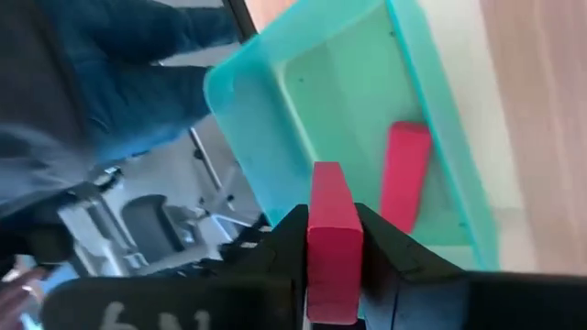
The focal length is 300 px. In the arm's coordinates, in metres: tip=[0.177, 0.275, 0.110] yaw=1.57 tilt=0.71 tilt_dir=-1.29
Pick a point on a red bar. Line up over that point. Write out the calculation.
Red bar: pixel (406, 183)
Where the gripper would land: (423, 131)
Gap right in the image ≈ -0.001 m
Gap up in the image ≈ -0.035 m
Image right, in the arm's axes = (cos(yaw), sin(yaw)) = (cos(1.57), sin(1.57)) = (0.001, 1.000)
Image up, in the arm's axes = (-sin(yaw), cos(yaw)) = (-1.000, 0.001)
Move = gap right × image right + gap up × image up = -0.001 × (0.001, 1.000) + (-0.035) × (-1.000, 0.001) = (0.035, -0.001) m
New position = tip + move = (0.177, 0.275) + (0.035, -0.001) = (0.212, 0.274) m
Distance to move = √(0.035² + (-0.001)²) = 0.035 m
Already lined up (within 0.02 m)? 0.035 ≥ 0.02, so no
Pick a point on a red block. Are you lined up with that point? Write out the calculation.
Red block: pixel (332, 240)
Where the gripper would land: (423, 131)
Gap right in the image ≈ 0.017 m, after correcting for the viewing angle (in raw pixels, the point is left of the landing spot)
Gap up in the image ≈ 0.018 m, after correcting for the viewing angle (in raw pixels, the point is below the landing spot)
Image right, in the arm's axes = (cos(yaw), sin(yaw)) = (cos(1.57), sin(1.57)) = (0.001, 1.000)
Image up, in the arm's axes = (-sin(yaw), cos(yaw)) = (-1.000, 0.001)
Move = gap right × image right + gap up × image up = 0.017 × (0.001, 1.000) + 0.018 × (-1.000, 0.001) = (-0.018, 0.017) m
New position = tip + move = (0.177, 0.275) + (-0.018, 0.017) = (0.159, 0.292) m
Distance to move = √((-0.018)² + 0.017²) = 0.025 m
Lined up (within 0.02 m)? 0.025 ≥ 0.02, so no
